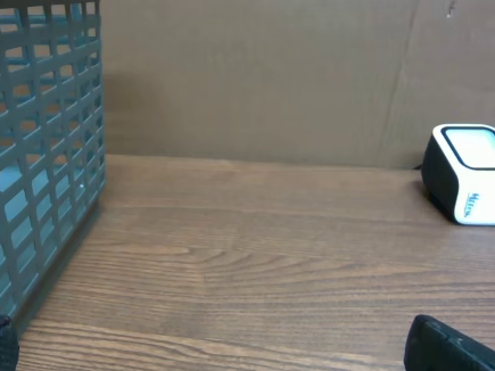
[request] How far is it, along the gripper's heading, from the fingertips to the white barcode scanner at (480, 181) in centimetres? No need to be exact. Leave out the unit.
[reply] 31
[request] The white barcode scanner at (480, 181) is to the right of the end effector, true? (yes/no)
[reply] Yes
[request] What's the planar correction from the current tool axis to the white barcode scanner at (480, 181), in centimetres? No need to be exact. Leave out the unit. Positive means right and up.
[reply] (31, -8)
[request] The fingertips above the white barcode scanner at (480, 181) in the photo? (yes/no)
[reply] No
